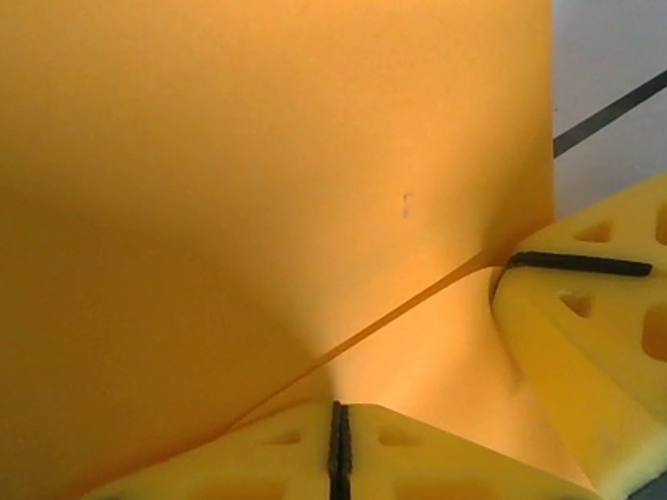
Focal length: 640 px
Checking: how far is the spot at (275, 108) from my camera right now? about 7.8 cm
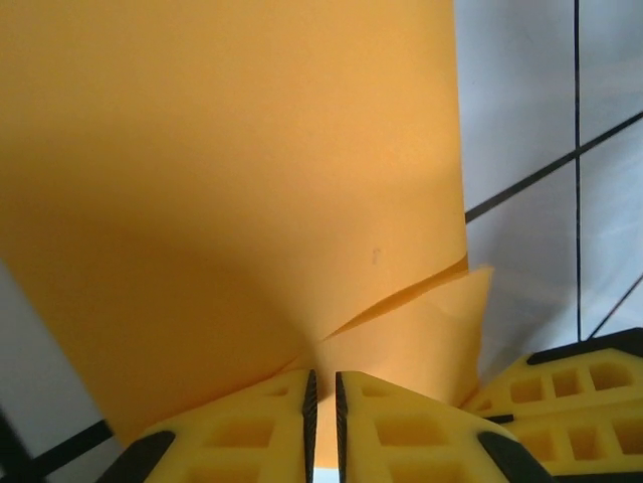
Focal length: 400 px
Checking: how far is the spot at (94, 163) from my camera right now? about 6.0 cm
